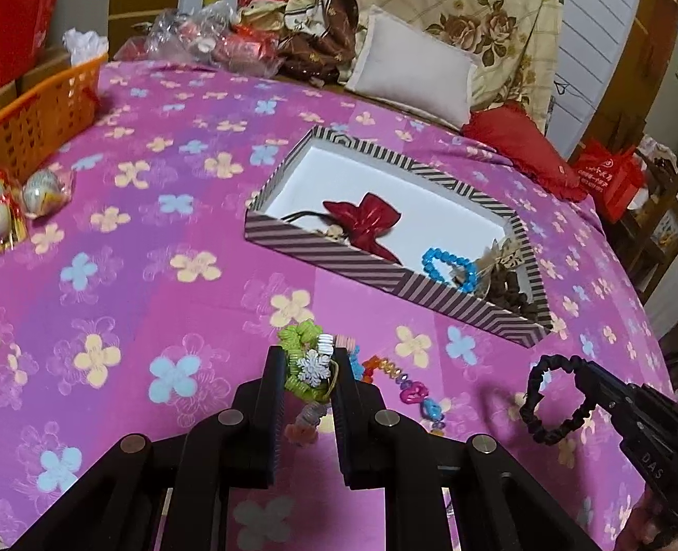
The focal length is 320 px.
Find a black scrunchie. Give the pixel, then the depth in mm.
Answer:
(549, 405), 262 mm

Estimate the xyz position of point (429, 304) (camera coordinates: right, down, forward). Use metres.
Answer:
(0.085, 0.026, 0.290)

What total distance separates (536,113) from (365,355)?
3.881ft

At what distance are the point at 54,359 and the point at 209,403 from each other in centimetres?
12.7

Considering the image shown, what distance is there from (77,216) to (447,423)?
1.305ft

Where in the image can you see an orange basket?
[19, 120]

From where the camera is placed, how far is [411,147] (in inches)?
20.17

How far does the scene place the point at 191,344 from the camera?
0.207 meters

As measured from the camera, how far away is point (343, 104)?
621 mm

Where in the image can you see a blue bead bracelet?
[450,267]

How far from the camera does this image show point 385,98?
0.841 meters

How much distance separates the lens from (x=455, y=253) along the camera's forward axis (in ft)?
1.210

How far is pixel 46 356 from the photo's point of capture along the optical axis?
156mm

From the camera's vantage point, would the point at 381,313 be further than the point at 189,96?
No

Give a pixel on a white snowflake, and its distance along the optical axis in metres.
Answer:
(307, 361), 0.112 metres

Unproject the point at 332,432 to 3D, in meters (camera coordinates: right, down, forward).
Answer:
(-0.002, 0.106, 0.198)

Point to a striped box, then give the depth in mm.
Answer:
[351,257], 271 mm

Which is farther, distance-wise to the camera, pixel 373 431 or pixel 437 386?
pixel 437 386

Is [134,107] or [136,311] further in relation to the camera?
[134,107]

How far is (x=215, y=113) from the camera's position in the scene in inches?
17.83

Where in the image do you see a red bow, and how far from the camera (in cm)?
(370, 216), 32.6 cm

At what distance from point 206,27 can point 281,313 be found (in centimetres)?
92.5

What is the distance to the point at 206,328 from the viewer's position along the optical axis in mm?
220
